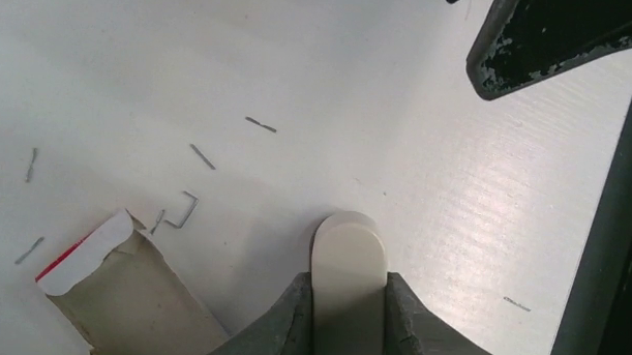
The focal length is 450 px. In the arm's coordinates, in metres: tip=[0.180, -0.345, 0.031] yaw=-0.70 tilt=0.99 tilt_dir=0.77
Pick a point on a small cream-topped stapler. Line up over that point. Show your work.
Small cream-topped stapler: pixel (348, 279)
Spot straight below the gripper: (350, 283)
Gap right in the picture ≈ -0.003 m
Gap up in the picture ≈ 0.001 m
Picture right, in the arm's axes = (cos(yaw), sin(yaw)) = (cos(-0.70), sin(-0.70)) = (0.765, -0.644)
Picture up, in the arm's axes = (-sin(yaw), cos(yaw)) = (0.644, 0.765)
Move = gap right × picture right + gap up × picture up = -0.003 × (0.765, -0.644) + 0.001 × (0.644, 0.765) = (-0.002, 0.003) m
Target = tip + move = (0.180, -0.345) + (-0.002, 0.003) = (0.178, -0.342) m
Distance to move = √((-0.002)² + 0.003²) = 0.004 m
Already lined up (within 0.02 m)? 0.004 < 0.02, so yes
